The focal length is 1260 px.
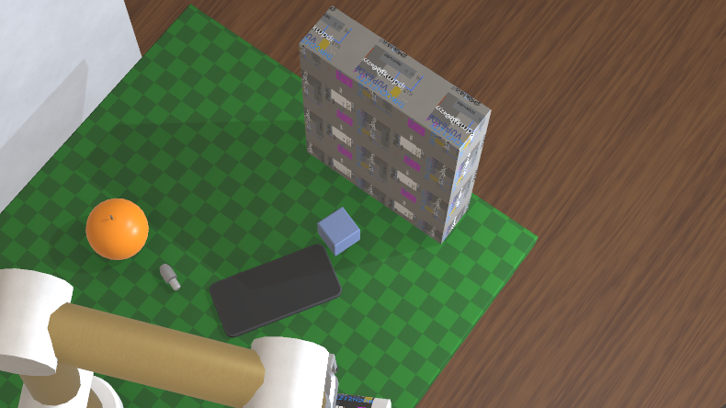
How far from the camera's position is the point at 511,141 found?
8.281ft

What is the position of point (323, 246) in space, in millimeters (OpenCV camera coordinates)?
(-48, 52, 1543)

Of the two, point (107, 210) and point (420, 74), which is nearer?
point (420, 74)

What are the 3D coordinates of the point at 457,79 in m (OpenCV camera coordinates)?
(0.191, -0.253, 2.575)

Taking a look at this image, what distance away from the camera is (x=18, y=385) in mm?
1482

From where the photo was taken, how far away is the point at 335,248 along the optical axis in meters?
1.521

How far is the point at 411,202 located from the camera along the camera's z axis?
1503mm

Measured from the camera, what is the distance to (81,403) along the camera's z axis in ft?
4.280

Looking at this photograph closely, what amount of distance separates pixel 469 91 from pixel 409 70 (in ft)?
4.113

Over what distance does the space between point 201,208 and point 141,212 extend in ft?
0.284

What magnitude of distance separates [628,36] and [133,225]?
1.437 m

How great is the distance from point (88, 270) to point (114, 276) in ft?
0.107

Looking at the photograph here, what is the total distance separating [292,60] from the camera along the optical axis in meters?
2.588

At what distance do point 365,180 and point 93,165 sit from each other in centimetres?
34.6

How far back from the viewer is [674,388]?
92.18 inches

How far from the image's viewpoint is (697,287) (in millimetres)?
2415

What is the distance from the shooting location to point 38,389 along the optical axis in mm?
1214

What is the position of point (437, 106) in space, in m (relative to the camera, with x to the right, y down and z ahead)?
(0.078, -0.101, 1.310)

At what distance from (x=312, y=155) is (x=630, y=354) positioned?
101.3 cm
